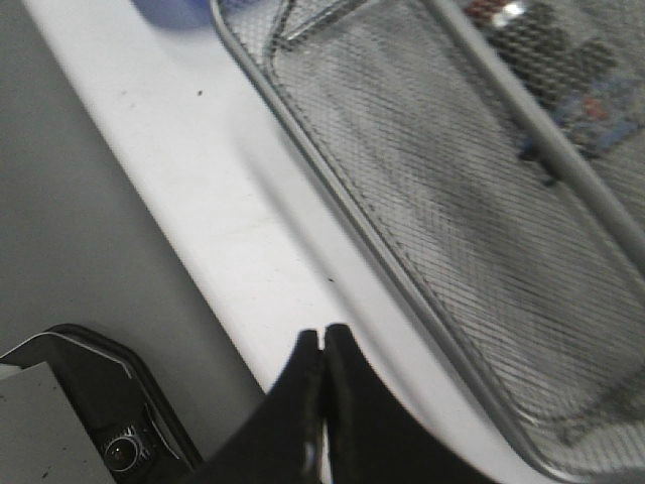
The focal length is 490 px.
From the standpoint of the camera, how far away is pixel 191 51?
12.74 inches

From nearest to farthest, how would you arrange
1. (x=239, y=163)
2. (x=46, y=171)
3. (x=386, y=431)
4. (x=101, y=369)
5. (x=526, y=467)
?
(x=386, y=431) → (x=526, y=467) → (x=239, y=163) → (x=101, y=369) → (x=46, y=171)

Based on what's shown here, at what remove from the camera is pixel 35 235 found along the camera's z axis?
97.6cm

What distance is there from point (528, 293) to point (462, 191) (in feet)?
0.224

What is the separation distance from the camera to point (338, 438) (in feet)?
0.247

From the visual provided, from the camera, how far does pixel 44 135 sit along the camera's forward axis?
1.028 m

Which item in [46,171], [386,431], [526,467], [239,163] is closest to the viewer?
[386,431]

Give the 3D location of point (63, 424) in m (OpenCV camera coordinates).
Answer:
(-0.361, 0.274, 0.709)

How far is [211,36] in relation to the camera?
327 mm

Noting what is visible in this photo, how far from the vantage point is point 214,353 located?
0.938m

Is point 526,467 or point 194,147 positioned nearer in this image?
point 526,467

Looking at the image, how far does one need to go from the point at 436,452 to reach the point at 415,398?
21.5 cm

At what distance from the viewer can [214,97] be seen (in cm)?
31.8

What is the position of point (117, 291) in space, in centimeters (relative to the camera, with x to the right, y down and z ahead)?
(-38.8, 11.8, 95.9)

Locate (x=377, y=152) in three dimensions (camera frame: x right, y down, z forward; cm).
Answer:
(3.4, -4.5, 28.8)

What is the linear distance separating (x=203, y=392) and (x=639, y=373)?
31.27 inches

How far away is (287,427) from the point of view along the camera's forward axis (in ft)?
0.240

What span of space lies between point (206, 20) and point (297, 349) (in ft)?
0.947

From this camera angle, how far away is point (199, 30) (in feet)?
1.073

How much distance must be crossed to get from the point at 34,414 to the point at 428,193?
640 millimetres

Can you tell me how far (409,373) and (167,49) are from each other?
24.9 centimetres

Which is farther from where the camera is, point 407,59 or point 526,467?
point 407,59
